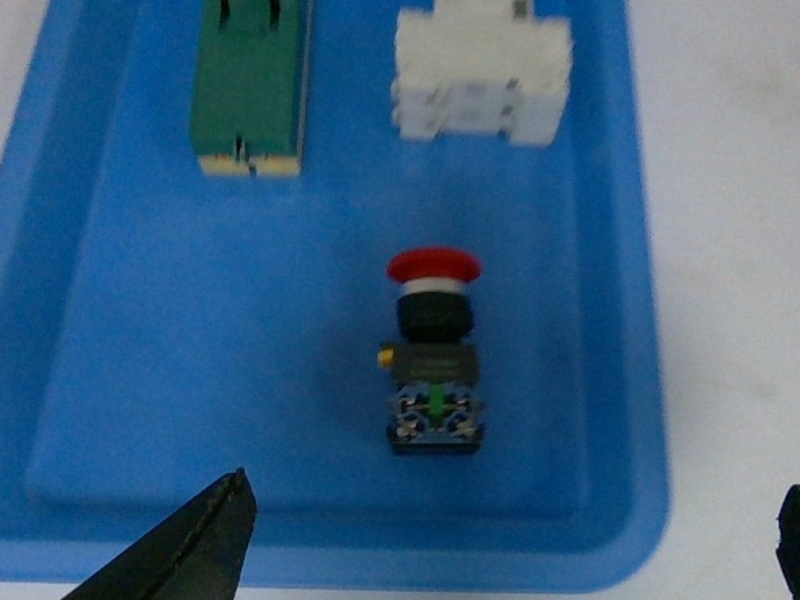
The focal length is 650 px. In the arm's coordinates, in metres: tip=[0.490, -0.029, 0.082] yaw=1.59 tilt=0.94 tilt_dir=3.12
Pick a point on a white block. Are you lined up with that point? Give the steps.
White block: pixel (480, 79)
Spot straight below the gripper: (439, 558)
Offset right in the picture ~ 0.012 m
Offset up in the picture ~ 0.195 m
Picture right, in the arm's axes = (cos(yaw), sin(yaw)) = (cos(1.59), sin(1.59)) = (-0.019, 1.000)
Picture up, in the arm's axes = (-sin(yaw), cos(yaw)) = (-1.000, -0.019)
Move = offset right * picture right + offset up * picture up = 0.012 * (-0.019, 1.000) + 0.195 * (-1.000, -0.019) = (-0.195, 0.008) m
New position = tip + move = (0.490, -0.029) + (-0.195, 0.008) = (0.295, -0.021) m
Distance to move = sqrt((-0.195)**2 + 0.008**2) = 0.195 m
Lined up (within 0.02 m)? 0.195 >= 0.02, so no
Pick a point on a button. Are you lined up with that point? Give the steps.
Button: pixel (435, 357)
Spot straight below the gripper: (439, 558)
Offset right in the picture ~ -0.004 m
Offset up in the picture ~ 0.069 m
Picture right, in the arm's axes = (cos(yaw), sin(yaw)) = (cos(1.59), sin(1.59)) = (-0.019, 1.000)
Picture up, in the arm's axes = (-sin(yaw), cos(yaw)) = (-1.000, -0.019)
Move = offset right * picture right + offset up * picture up = -0.004 * (-0.019, 1.000) + 0.069 * (-1.000, -0.019) = (-0.069, -0.005) m
New position = tip + move = (0.490, -0.029) + (-0.069, -0.005) = (0.421, -0.034) m
Distance to move = sqrt((-0.069)**2 + (-0.005)**2) = 0.069 m
Lined up (within 0.02 m)? 0.069 >= 0.02, so no
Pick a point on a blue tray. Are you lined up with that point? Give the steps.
Blue tray: pixel (123, 351)
Spot straight below the gripper: (439, 558)
Offset right in the picture ~ -0.130 m
Offset up in the picture ~ 0.081 m
Picture right, in the arm's axes = (cos(yaw), sin(yaw)) = (cos(1.59), sin(1.59)) = (-0.019, 1.000)
Picture up, in the arm's axes = (-sin(yaw), cos(yaw)) = (-1.000, -0.019)
Move = offset right * picture right + offset up * picture up = -0.130 * (-0.019, 1.000) + 0.081 * (-1.000, -0.019) = (-0.079, -0.132) m
New position = tip + move = (0.490, -0.029) + (-0.079, -0.132) = (0.411, -0.161) m
Distance to move = sqrt((-0.079)**2 + (-0.132)**2) = 0.154 m
Lined up (within 0.02 m)? 0.154 >= 0.02, so no
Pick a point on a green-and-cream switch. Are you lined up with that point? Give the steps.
Green-and-cream switch: pixel (253, 74)
Spot straight below the gripper: (439, 558)
Offset right in the picture ~ -0.086 m
Offset up in the picture ~ 0.196 m
Picture right, in the arm's axes = (cos(yaw), sin(yaw)) = (cos(1.59), sin(1.59)) = (-0.019, 1.000)
Picture up, in the arm's axes = (-sin(yaw), cos(yaw)) = (-1.000, -0.019)
Move = offset right * picture right + offset up * picture up = -0.086 * (-0.019, 1.000) + 0.196 * (-1.000, -0.019) = (-0.194, -0.090) m
New position = tip + move = (0.490, -0.029) + (-0.194, -0.090) = (0.296, -0.119) m
Distance to move = sqrt((-0.194)**2 + (-0.090)**2) = 0.214 m
Lined up (within 0.02 m)? 0.214 >= 0.02, so no
